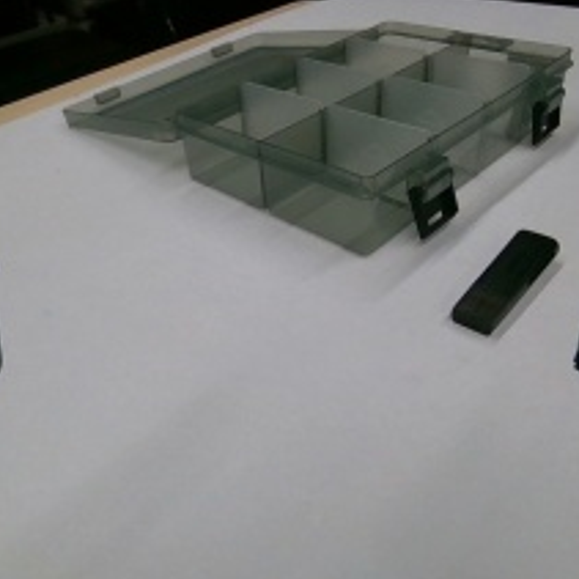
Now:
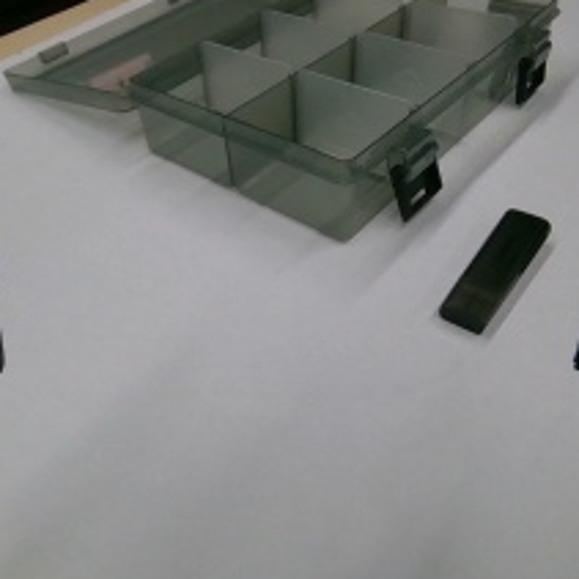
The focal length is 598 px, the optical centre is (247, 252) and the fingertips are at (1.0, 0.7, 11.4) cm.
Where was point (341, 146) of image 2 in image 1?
[364, 166]
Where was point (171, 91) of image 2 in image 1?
[212, 123]
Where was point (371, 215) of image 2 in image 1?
[392, 234]
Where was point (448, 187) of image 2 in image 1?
[465, 212]
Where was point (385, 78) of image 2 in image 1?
[408, 116]
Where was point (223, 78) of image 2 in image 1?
[260, 113]
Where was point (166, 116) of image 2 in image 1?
[206, 143]
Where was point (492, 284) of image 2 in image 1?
[501, 292]
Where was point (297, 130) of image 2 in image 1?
[326, 154]
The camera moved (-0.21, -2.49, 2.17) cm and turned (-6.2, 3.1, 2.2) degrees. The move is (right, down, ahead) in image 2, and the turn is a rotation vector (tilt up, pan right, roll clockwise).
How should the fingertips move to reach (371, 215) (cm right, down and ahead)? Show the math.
Match in image 1: (392, 234)
Lens distortion: small
Corrected for the turn = (392, 234) rotated by (6.2, -3.1, -2.2) degrees = (357, 164)
Disparity in y = 164 − 215 = -51 px
Pixels from centre = 164 − 252 = -88 px
Depth = (focal length × move down − pixels from centre × move ahead) / disparity = (598 × (-2.49) − (-88) × 2.17) / (-51) = (-1489.02 − (-190.96)) / (-51) = -1298.06 / (-51) = 25.5 cm
Right of the camera = (x − centre x) × depth / focal length = (371 − 247) × 25.5 / 598 = 5.3 cm
Down from the camera = (y − centre y) × depth / focal length = (215 − 252) × 25.5 / 598 = -1.6 cm
Offset = (right, down, depth) − fingertips = (5.3, -1.6, 25.5) − (1.0, 0.7, 11.4) = (4.3, -2.3, 14.1) cm
Would closing now pinch that exact spot? no
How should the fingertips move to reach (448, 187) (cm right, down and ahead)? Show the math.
Match in image 1: (465, 212)
Lens distortion: small
Corrected for the turn = (465, 212) rotated by (6.2, -3.1, -2.2) degrees = (429, 140)
Disparity in y = 140 − 187 = -47 px
Pixels from centre = 140 − 252 = -112 px
Depth = (focal length × move down − pixels from centre × move ahead) / disparity = (598 × (-2.49) − (-112) × 2.17) / (-47) = (-1489.02 − (-243.04)) / (-47) = -1245.98 / (-47) = 26.5 cm
Right of the camera = (x − centre x) × depth / focal length = (448 − 247) × 26.5 / 598 = 8.9 cm
Down from the camera = (y − centre y) × depth / focal length = (187 − 252) × 26.5 / 598 = -2.9 cm
Offset = (right, down, depth) − fingertips = (8.9, -2.9, 26.5) − (1.0, 0.7, 11.4) = (7.9, -3.6, 15.1) cm
Would closing now pinch that exact spot? no
